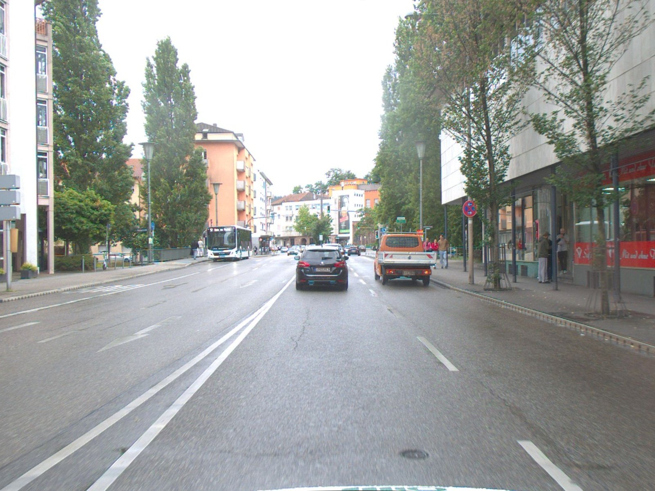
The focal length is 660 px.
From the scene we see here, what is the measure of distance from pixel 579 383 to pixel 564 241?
712 inches

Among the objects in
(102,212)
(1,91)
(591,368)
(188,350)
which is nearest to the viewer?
(591,368)

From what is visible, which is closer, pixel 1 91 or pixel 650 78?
pixel 650 78

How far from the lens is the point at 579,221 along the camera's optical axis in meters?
23.0

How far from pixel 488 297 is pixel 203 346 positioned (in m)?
10.8

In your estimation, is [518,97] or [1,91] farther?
[1,91]

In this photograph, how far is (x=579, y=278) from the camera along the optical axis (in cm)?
2222

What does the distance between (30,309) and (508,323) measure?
1490 centimetres

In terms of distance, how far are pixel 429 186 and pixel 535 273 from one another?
2772cm

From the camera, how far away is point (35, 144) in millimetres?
36220

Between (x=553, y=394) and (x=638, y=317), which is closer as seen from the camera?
(x=553, y=394)

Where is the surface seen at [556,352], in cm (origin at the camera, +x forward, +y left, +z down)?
(957, -336, 149)

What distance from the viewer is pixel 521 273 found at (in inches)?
1138

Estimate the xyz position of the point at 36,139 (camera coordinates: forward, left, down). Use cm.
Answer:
(3627, 1560, -541)

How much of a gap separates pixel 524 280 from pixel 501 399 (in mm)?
19606

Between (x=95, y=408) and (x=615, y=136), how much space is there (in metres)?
10.8

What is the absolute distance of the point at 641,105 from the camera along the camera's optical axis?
46.4ft

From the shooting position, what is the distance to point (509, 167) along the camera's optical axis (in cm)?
2443

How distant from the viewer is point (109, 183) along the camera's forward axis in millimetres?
54693

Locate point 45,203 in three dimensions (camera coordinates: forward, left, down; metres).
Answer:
(37.35, 15.57, -2.21)

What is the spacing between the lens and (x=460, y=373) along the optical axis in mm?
8090

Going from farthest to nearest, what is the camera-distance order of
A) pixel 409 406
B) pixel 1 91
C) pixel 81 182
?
pixel 81 182, pixel 1 91, pixel 409 406

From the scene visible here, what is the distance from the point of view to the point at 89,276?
37588 millimetres
